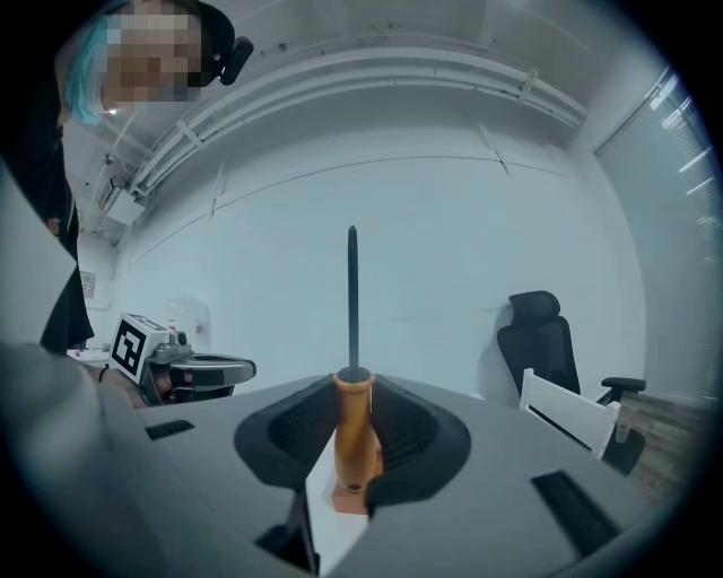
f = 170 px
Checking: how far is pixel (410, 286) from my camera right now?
I'd estimate 0.893 metres.
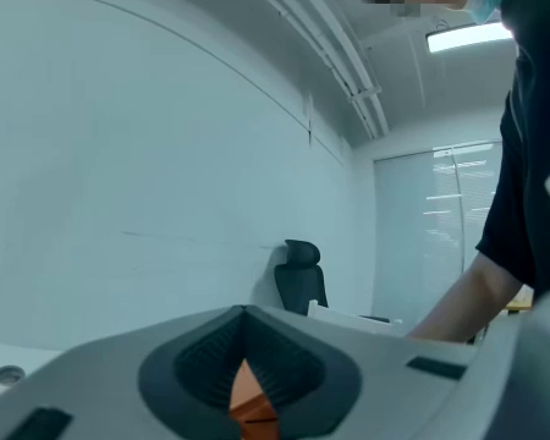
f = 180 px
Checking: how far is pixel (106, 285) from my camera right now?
I'd estimate 0.468 metres.
